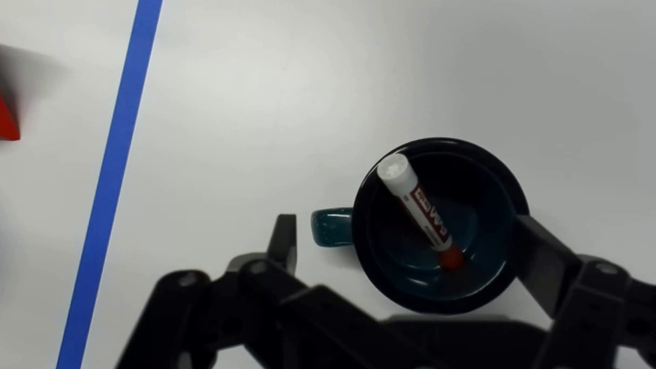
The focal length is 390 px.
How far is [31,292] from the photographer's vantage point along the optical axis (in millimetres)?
366

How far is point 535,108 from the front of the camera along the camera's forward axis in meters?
0.315

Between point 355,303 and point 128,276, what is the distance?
205mm

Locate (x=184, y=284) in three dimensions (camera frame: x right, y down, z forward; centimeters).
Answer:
(-3.8, 2.6, 10.4)

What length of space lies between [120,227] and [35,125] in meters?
0.131

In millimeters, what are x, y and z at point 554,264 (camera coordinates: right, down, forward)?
(73, 26, 128)

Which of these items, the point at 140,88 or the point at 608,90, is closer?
the point at 608,90

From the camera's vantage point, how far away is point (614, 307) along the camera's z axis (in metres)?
0.092

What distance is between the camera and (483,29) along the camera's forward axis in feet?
1.058

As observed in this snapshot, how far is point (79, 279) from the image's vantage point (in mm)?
360

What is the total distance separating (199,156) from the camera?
34.9cm

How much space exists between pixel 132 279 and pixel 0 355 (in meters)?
0.152

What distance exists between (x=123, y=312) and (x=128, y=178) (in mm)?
121

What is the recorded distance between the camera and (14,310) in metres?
0.368

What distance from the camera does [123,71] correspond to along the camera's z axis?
36.2cm

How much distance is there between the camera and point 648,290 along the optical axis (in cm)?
11.3

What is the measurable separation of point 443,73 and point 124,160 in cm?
29.1

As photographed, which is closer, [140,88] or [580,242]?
[580,242]

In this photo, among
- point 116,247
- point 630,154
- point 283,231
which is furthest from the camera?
point 116,247

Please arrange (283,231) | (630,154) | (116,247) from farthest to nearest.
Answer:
(116,247) > (630,154) > (283,231)

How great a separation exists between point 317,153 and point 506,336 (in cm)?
25.7

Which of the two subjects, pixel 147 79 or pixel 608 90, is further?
pixel 147 79

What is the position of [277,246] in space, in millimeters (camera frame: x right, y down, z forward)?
(-17, 20, 130)
